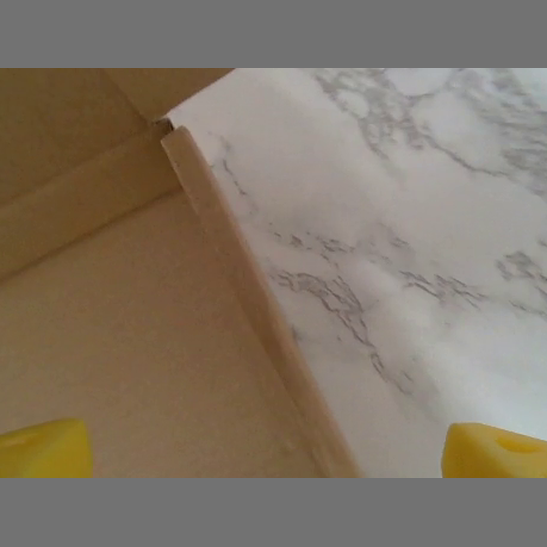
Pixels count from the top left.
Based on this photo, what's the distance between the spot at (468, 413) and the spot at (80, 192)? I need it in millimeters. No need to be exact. 157 mm
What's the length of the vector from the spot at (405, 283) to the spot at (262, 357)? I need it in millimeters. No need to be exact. 61 mm
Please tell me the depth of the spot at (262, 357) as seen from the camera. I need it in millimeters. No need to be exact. 179 mm
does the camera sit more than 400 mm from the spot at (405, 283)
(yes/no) No
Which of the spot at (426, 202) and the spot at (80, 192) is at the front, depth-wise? The spot at (80, 192)
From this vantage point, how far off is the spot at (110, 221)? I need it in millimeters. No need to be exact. 184 mm
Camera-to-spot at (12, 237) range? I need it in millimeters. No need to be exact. 159 mm
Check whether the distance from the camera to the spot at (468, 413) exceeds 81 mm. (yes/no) Yes
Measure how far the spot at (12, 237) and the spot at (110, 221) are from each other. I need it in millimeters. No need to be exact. 37 mm
